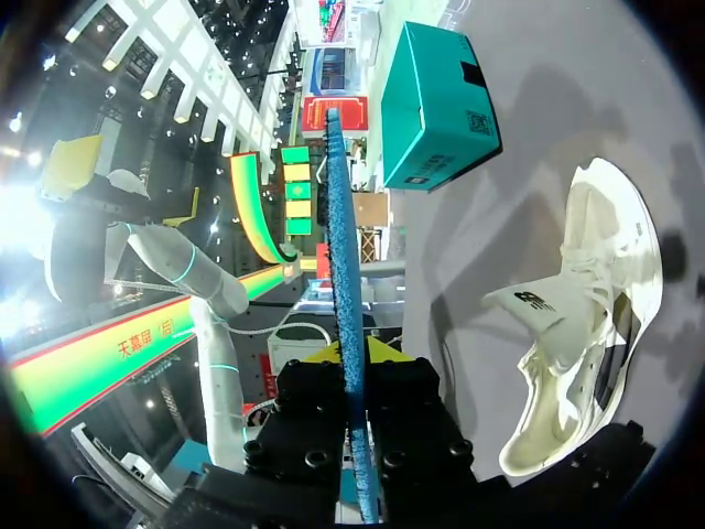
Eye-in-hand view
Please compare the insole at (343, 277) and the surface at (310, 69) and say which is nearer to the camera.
The nearer to the camera, of the insole at (343, 277) and the surface at (310, 69), is the insole at (343, 277).
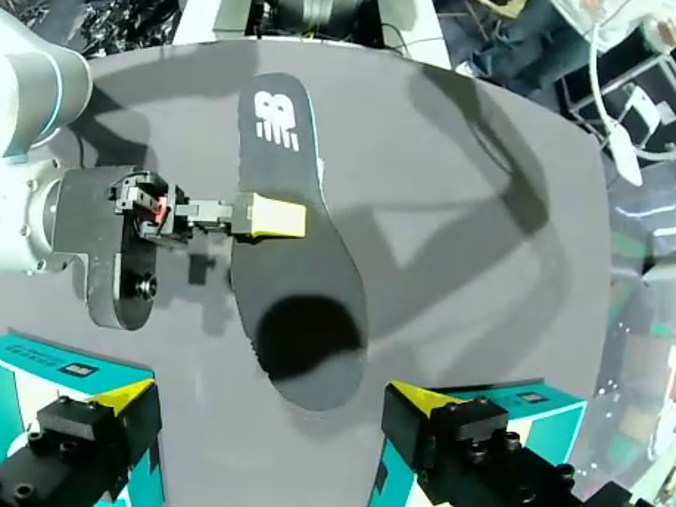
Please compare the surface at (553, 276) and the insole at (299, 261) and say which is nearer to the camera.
The nearer to the camera, of the surface at (553, 276) and the insole at (299, 261), is the insole at (299, 261).
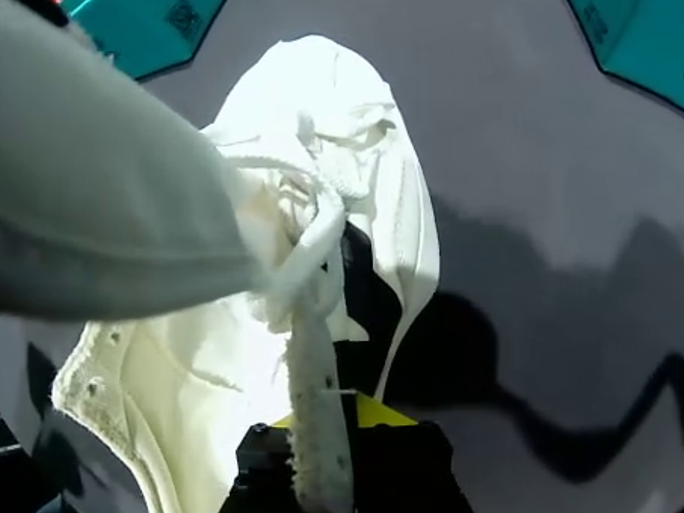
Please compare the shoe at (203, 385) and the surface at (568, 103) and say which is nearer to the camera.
The nearer to the camera, of the shoe at (203, 385) and the surface at (568, 103), is the shoe at (203, 385).
